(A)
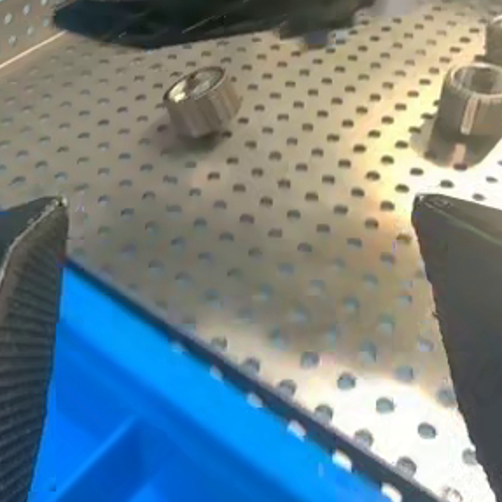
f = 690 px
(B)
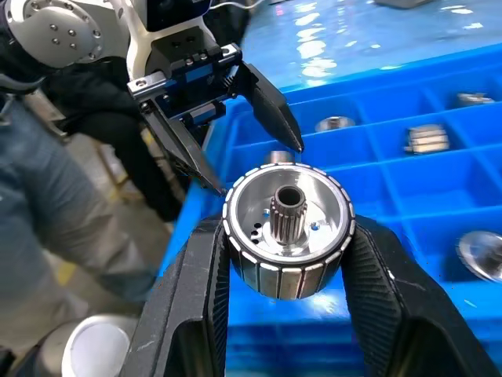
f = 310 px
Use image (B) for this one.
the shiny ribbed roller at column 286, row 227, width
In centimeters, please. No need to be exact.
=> ~3 cm
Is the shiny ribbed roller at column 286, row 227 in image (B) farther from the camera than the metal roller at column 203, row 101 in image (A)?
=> No
